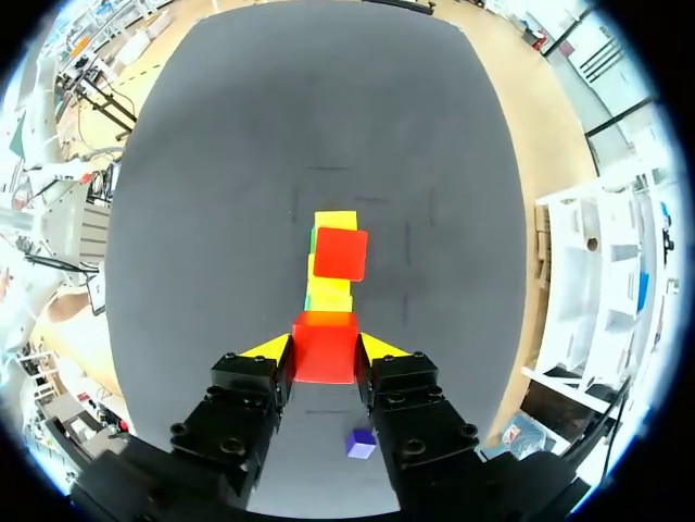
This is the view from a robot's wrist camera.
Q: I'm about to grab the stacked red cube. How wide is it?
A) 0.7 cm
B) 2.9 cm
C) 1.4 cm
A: B) 2.9 cm
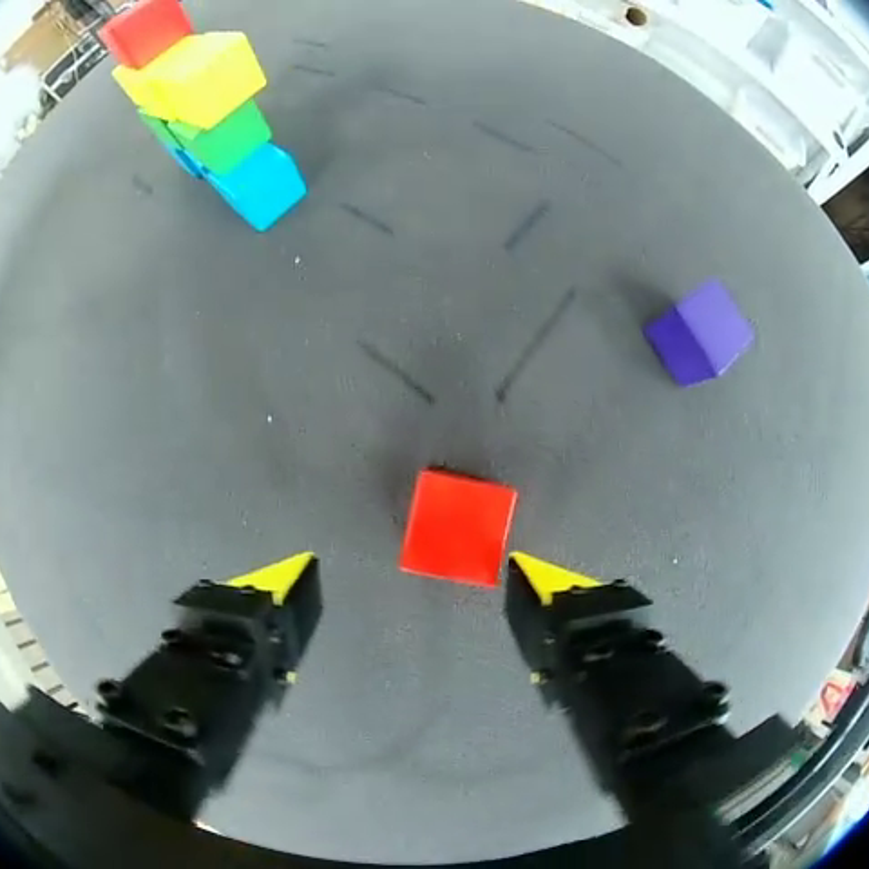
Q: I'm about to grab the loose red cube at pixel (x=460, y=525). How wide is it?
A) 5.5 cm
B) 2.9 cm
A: B) 2.9 cm
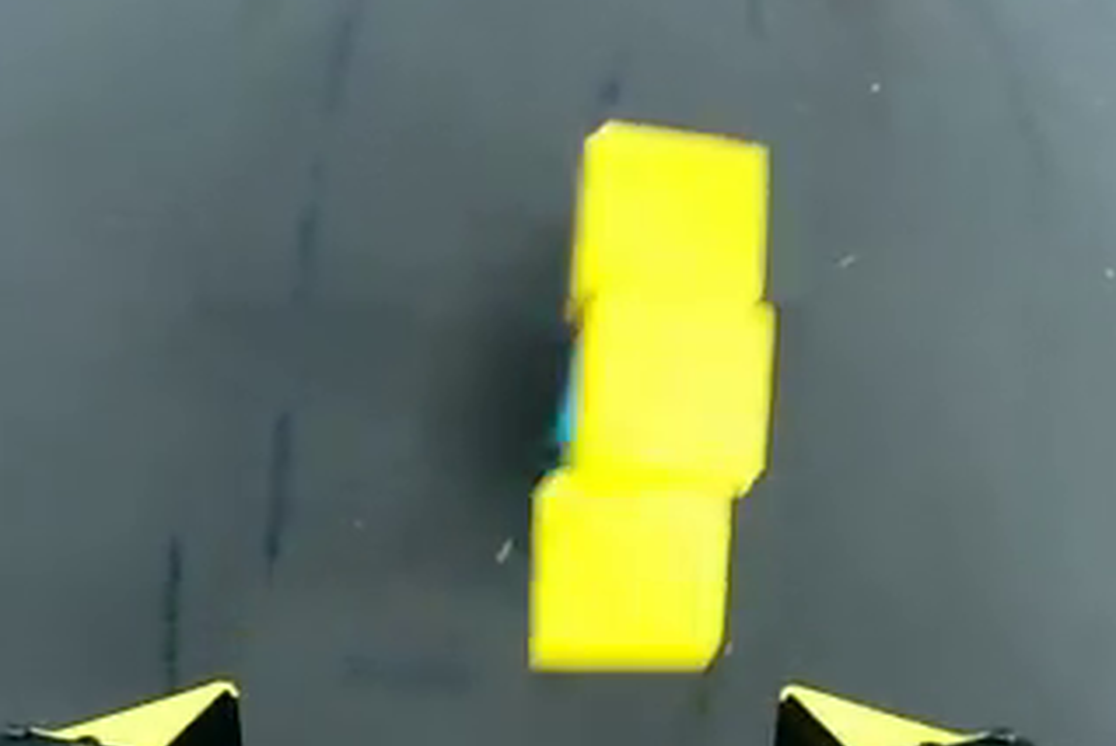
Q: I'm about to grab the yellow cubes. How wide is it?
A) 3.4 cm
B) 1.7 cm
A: A) 3.4 cm
